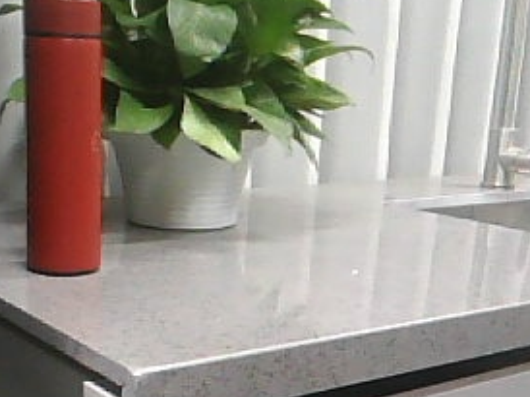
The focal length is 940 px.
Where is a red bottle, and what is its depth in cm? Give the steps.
Position in the image: (60, 24)
Edge pixels: (27, 136), (99, 134)
Span in the image = sqrt((99 - 27)^2 + (136 - 134)^2) = 72 px
True span: about 6.1 cm
Distance = focal length * true span / span in the image = 940 * 6.1 / 72 = 79.6 cm
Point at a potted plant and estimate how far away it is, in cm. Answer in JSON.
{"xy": [215, 39], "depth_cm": 91.6}
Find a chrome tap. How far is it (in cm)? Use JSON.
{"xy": [507, 159], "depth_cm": 153.5}
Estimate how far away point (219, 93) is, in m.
0.96
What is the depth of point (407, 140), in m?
1.60
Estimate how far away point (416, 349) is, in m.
0.75
